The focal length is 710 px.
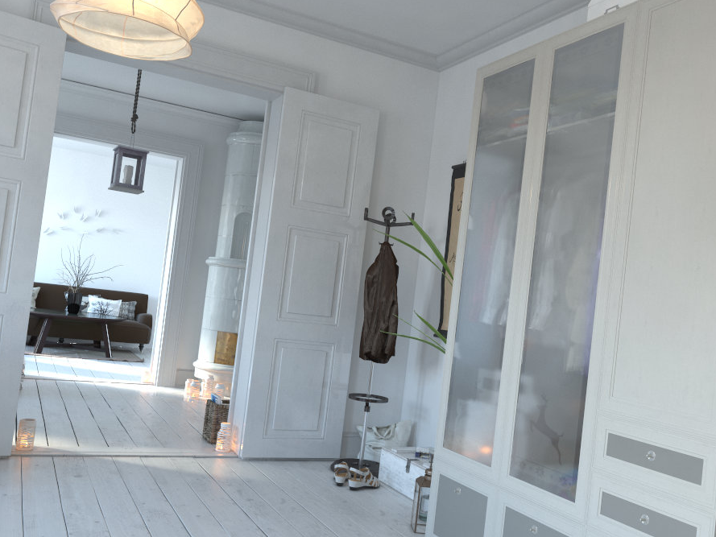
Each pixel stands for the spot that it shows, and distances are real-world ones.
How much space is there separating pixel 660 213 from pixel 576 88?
3292 millimetres

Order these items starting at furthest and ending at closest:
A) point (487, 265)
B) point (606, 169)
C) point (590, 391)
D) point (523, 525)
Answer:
point (487, 265), point (606, 169), point (523, 525), point (590, 391)

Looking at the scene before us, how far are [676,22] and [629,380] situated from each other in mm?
1151

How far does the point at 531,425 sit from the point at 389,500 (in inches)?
59.8

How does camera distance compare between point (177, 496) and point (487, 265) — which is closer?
point (177, 496)

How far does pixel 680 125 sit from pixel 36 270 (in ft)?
32.6

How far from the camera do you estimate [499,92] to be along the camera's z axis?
6.16 m

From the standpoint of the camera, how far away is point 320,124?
461cm

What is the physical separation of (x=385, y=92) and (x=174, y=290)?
3.41 m

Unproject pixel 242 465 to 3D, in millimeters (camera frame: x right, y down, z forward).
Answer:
(-695, 1184, 4286)

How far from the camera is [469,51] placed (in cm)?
468

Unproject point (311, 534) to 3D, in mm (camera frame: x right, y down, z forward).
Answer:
(-208, 1183, 3165)

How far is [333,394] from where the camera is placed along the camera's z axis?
466 cm

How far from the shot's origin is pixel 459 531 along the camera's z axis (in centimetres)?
295

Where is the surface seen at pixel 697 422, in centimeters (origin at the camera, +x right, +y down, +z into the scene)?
(97, 44, 200)

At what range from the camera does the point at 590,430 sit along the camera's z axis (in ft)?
7.75

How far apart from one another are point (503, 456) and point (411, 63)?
3.12 meters

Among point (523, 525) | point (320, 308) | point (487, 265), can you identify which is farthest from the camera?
point (487, 265)

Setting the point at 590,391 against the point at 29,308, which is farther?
the point at 29,308

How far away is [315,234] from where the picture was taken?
4608 millimetres

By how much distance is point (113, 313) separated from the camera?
404 inches

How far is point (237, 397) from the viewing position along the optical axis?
4.65 metres
